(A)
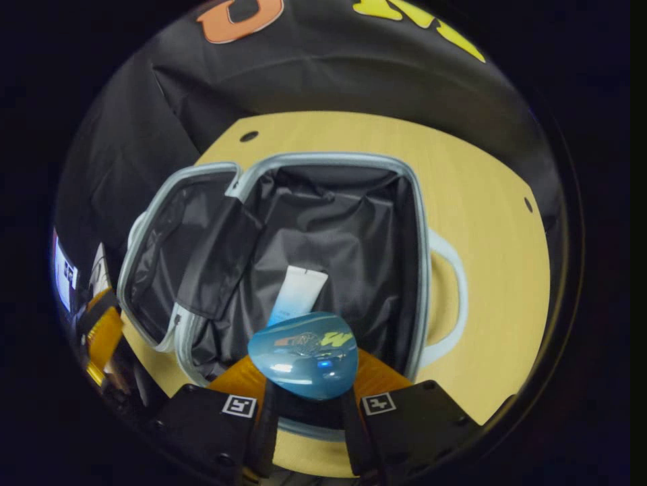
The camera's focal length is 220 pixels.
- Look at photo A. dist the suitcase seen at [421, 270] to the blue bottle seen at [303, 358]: 13.6 cm
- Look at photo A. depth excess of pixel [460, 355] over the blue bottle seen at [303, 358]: 11.1 cm
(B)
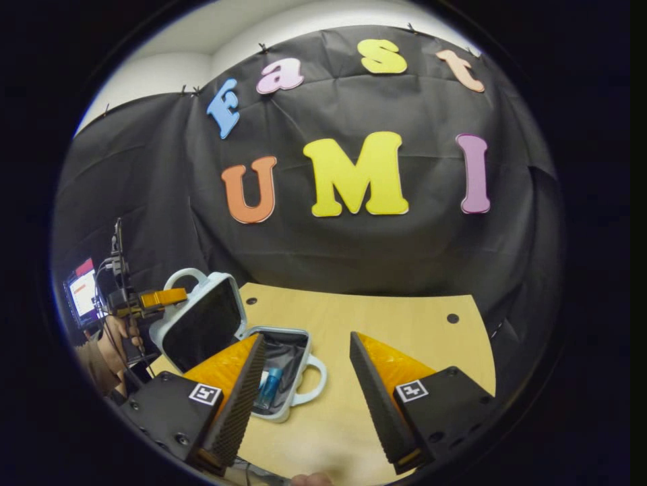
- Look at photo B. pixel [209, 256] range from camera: 121.3 cm
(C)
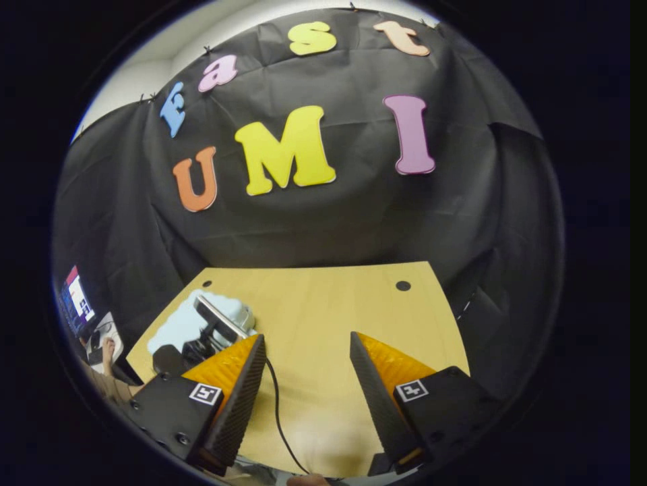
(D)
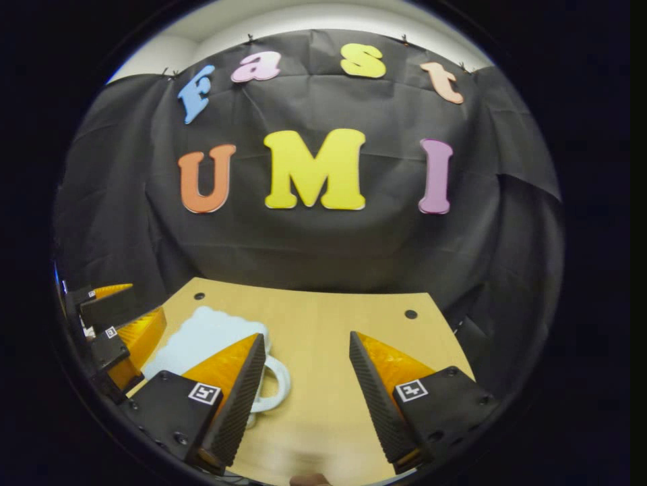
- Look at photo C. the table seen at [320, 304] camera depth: 65.0 cm
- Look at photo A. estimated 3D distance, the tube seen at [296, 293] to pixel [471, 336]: 23.8 cm
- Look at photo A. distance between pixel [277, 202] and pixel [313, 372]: 26.5 cm
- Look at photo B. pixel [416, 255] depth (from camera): 73.0 cm
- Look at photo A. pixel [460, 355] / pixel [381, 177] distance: 27.8 cm
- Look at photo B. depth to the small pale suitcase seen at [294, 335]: 56.2 cm
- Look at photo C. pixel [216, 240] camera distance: 94.5 cm
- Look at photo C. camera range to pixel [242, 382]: 8.1 cm
